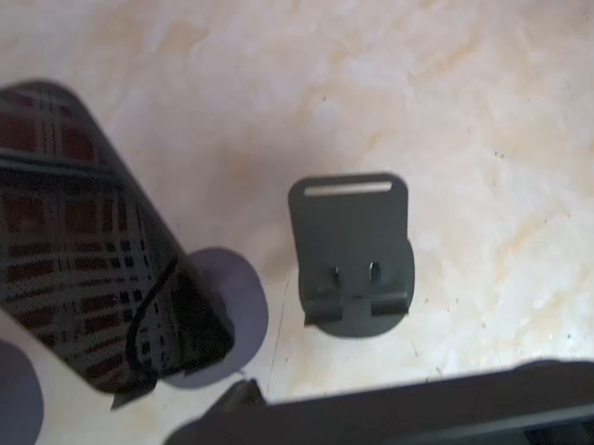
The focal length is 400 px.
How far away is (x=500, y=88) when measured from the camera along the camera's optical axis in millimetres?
288

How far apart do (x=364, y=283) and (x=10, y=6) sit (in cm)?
34.2

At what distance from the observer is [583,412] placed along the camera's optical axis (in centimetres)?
5.4

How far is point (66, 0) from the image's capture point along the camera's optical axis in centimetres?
35.4

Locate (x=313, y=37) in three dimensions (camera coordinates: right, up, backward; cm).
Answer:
(1.4, 13.9, -31.9)

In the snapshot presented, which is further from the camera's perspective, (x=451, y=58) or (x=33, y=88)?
(x=451, y=58)

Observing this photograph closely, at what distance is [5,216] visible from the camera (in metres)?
0.18

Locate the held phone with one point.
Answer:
(397,417)

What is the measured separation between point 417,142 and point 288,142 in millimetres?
99

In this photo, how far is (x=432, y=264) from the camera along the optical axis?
284mm

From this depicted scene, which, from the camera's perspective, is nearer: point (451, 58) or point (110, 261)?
point (110, 261)

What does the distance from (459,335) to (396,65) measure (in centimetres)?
20.0

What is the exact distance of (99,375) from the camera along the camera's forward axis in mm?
237

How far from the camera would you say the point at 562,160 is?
0.27m

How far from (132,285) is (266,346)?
0.12 m

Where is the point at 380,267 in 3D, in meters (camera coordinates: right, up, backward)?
(0.045, -0.022, -0.210)

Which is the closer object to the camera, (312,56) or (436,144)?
(436,144)

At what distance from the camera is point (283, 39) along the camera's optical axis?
32.3cm
